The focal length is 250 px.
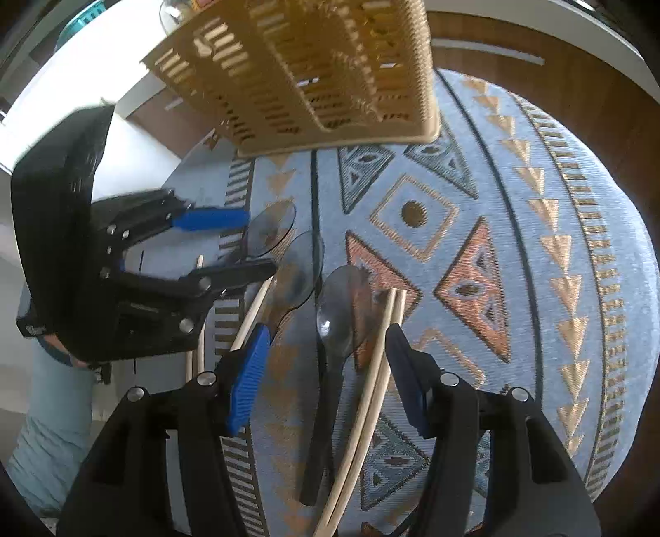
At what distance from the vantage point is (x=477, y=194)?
0.450 ft

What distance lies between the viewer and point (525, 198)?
0.124 meters

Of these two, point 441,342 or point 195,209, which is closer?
point 441,342

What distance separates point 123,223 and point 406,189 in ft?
0.603

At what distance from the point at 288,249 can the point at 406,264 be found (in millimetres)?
79

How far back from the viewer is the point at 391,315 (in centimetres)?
13.4

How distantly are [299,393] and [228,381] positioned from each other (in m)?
0.074

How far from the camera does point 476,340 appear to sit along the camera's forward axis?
11.6cm

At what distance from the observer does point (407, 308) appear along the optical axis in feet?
0.442

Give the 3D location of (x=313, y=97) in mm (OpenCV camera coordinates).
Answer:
(-12, -117, 144)

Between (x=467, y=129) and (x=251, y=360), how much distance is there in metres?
0.206

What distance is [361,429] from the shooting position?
0.387ft

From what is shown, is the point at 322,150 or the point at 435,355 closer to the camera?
the point at 435,355

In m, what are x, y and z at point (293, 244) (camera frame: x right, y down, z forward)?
(-0.025, -0.017, 0.172)

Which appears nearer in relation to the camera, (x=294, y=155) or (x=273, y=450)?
(x=273, y=450)

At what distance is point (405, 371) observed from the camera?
0.088 m

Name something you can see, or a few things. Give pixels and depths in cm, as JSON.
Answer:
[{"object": "dark spoon", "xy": [336, 326], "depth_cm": 14.6}]

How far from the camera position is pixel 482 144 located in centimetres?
14.4
